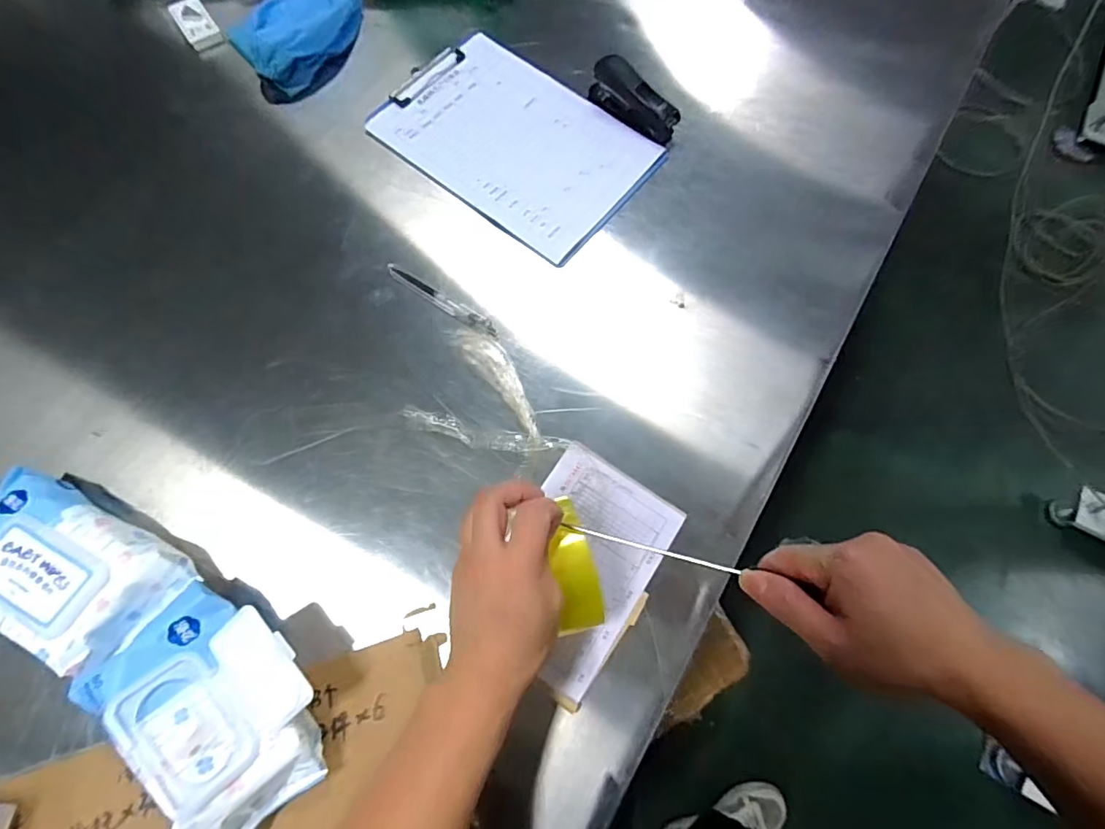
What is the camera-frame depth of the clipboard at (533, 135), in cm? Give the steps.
Opposite edges: (413, 74), (616, 212)
Real span across the view ~ 29.2 cm
Span in pixels = sqrt((616 - 413)**2 + (212 - 74)**2) = 245 px
Focal length ~ 530 px
Depth = focal length * real span / span in pixels = 530 * 29.2 / 245 = 63.2 cm
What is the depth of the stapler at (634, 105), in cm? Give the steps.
Opposite edges: (593, 66), (678, 123)
Real span across the view ~ 12.2 cm
Span in pixels = sqrt((678 - 593)**2 + (123 - 66)**2) = 102 px
Depth = focal length * real span / span in pixels = 530 * 12.2 / 102 = 63.4 cm
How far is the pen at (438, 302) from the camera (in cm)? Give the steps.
Opposite edges: (388, 270), (497, 333)
Real span across the view ~ 13.4 cm
Span in pixels = sqrt((497 - 388)**2 + (333 - 270)**2) = 126 px
Depth = focal length * real span / span in pixels = 530 * 13.4 / 126 = 56.4 cm
